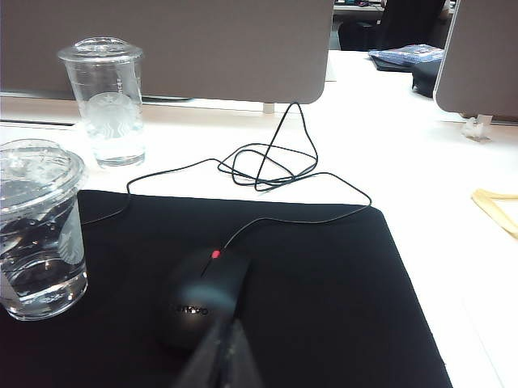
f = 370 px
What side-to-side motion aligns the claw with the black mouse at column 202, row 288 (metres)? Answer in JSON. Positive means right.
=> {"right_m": -0.038}
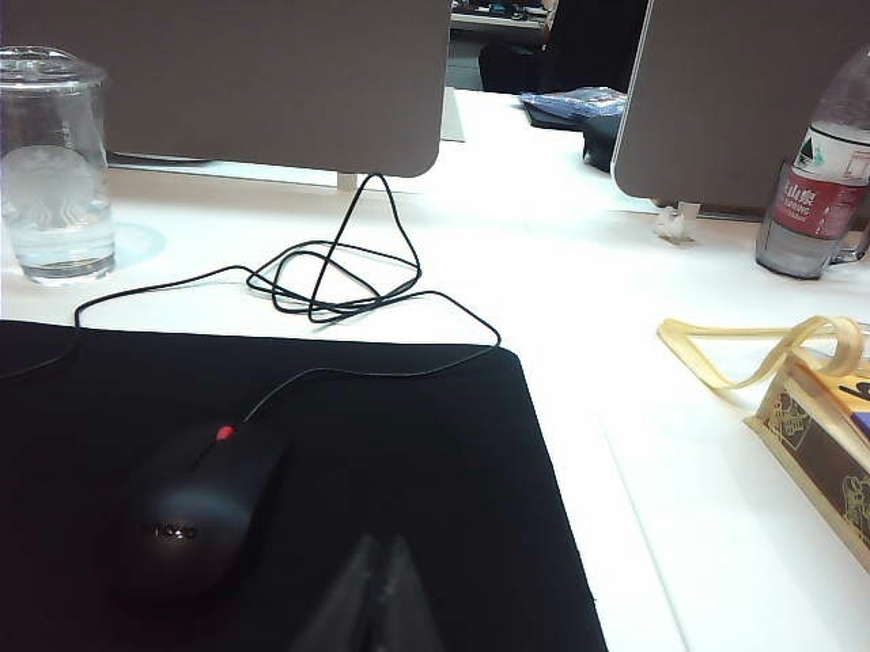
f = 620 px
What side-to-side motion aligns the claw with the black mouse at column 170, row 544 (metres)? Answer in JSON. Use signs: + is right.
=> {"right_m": -0.099}
